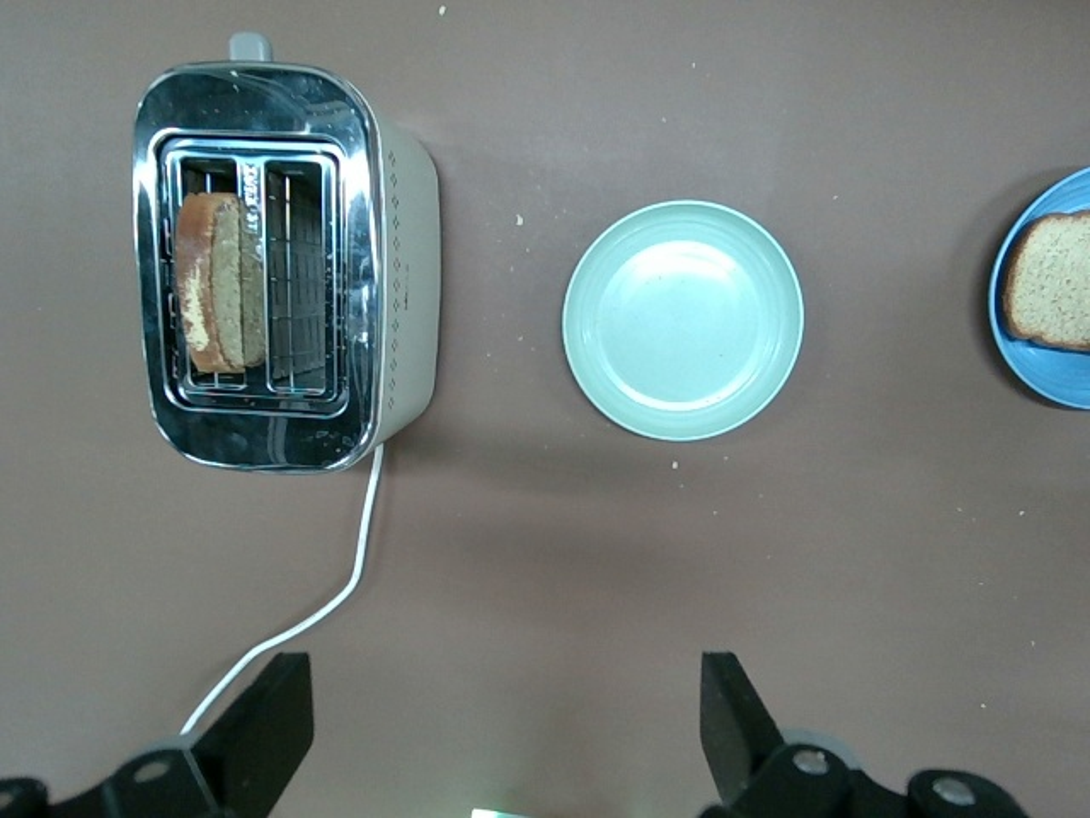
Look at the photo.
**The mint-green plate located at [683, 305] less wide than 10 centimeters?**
nope

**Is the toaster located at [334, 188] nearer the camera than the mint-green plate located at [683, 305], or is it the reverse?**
toaster

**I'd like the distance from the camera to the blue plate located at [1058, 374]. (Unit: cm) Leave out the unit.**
55.0

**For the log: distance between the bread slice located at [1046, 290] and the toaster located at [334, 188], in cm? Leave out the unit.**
54.9

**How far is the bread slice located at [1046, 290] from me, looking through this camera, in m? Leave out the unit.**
0.529

